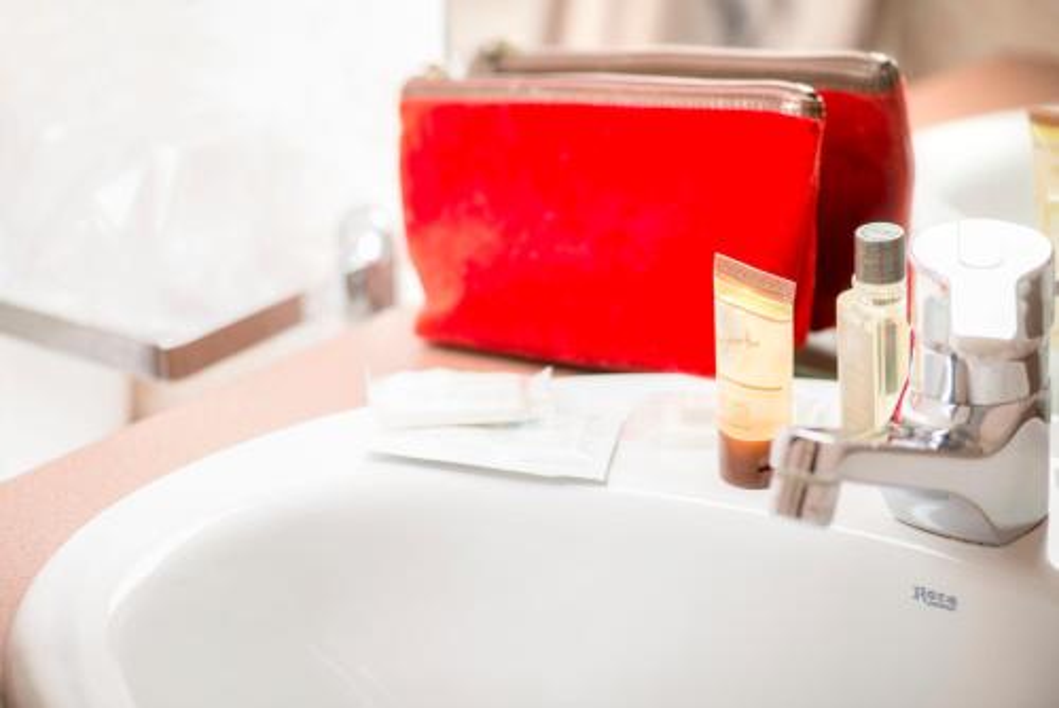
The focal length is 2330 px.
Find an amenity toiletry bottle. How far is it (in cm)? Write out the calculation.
Position in the image: (750, 367)
Edge pixels: (750, 488), (752, 268)
Span in the image = √((752 − 750)² + (488 − 268)²) = 220 px
True span ≈ 8.5 cm
Depth = focal length × true span / span in the image = 2330 × 8.5 / 220 = 90.0 cm
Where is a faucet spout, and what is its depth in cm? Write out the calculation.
Position in the image: (926, 471)
Edge pixels: (776, 471), (1047, 473)
Span in the image = √((1047 − 776)² + (473 − 471)²) = 271 px
True span ≈ 9.7 cm
Depth = focal length × true span / span in the image = 2330 × 9.7 / 271 = 83.4 cm
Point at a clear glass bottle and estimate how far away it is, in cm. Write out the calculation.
Position in the image: (873, 329)
Edge pixels: (865, 433), (882, 223)
Span in the image = √((882 − 865)² + (433 − 223)²) = 211 px
True span ≈ 8.0 cm
Depth = focal length × true span / span in the image = 2330 × 8.0 / 211 = 88.3 cm
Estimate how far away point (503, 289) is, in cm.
105.3
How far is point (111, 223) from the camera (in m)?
1.167
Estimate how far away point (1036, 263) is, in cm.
82.1
